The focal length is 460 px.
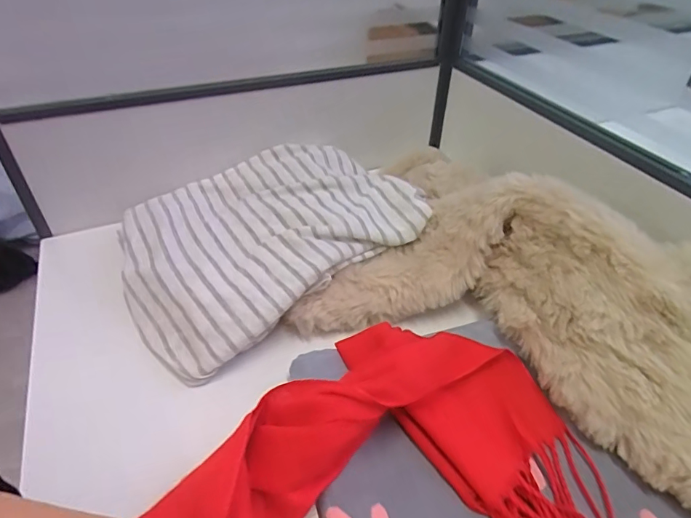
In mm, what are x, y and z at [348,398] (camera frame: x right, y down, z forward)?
(2, 87, 290)

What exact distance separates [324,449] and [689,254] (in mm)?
294

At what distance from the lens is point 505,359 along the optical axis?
1.215 ft

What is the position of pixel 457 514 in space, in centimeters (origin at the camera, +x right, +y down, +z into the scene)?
(7.1, 16.2, 29.4)

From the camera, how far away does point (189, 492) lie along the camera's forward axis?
0.285m

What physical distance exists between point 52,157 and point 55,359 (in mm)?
240

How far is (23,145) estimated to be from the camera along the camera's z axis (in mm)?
548

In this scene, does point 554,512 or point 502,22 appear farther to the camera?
point 502,22

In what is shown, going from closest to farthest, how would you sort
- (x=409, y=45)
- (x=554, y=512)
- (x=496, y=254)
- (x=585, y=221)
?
(x=554, y=512) → (x=585, y=221) → (x=496, y=254) → (x=409, y=45)

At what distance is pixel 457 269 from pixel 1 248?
170.2 cm

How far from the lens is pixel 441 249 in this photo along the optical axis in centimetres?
42.1

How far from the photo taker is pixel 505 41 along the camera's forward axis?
0.607m

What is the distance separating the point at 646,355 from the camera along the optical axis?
1.060ft

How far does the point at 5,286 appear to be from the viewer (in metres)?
1.608

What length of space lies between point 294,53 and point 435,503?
1.719 feet

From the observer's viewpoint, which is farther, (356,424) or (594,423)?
(594,423)

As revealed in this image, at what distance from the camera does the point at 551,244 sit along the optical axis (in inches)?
15.07

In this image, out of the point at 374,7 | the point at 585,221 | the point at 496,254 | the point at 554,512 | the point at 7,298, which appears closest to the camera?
the point at 554,512

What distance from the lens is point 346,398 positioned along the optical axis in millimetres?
290

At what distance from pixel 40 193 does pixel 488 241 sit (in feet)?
1.837

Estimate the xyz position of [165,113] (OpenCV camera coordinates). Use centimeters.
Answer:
(-19.8, -16.0, 50.9)

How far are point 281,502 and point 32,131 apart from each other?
50.3 cm

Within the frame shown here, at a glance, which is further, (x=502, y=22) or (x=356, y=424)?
(x=502, y=22)
